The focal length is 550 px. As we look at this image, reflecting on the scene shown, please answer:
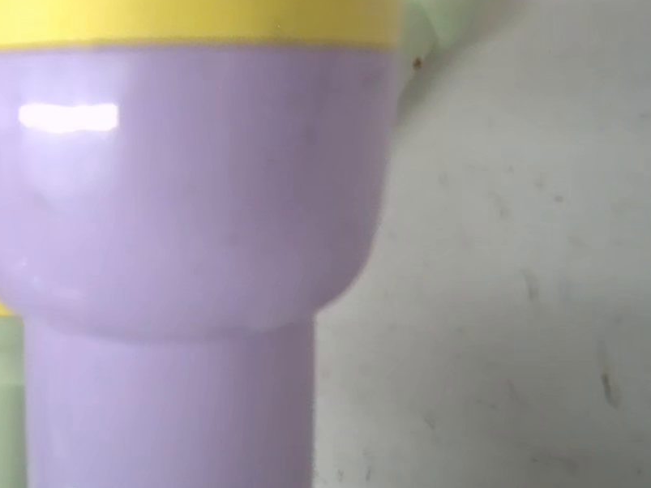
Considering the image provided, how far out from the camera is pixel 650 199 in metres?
0.189

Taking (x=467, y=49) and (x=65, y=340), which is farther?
(x=467, y=49)

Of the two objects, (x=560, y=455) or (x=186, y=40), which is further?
(x=560, y=455)

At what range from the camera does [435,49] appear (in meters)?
0.197

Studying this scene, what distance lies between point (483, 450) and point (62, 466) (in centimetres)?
14.5

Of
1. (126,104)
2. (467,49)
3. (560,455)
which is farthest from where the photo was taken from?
(467,49)

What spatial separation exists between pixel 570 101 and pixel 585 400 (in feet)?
0.284

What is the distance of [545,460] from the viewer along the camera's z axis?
0.172 metres

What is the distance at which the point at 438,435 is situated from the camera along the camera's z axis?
0.586 feet

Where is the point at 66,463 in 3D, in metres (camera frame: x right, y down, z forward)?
(-0.028, 0.022, 0.054)

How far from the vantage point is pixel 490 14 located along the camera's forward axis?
21.8 cm

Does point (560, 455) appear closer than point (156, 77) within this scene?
No

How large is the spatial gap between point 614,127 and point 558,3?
46mm

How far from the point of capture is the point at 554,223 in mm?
191

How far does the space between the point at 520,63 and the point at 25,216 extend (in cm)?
19.3

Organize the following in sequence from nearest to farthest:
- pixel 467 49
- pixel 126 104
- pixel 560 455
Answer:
1. pixel 126 104
2. pixel 560 455
3. pixel 467 49

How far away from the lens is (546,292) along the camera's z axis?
186mm

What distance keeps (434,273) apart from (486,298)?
0.053 feet

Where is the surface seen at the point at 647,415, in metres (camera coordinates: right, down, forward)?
(0.080, 0.043, 0.172)

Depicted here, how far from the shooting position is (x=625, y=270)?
18.4 cm

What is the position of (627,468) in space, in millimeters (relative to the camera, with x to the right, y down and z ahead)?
(74, 55, 169)

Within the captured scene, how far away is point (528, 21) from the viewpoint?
214mm
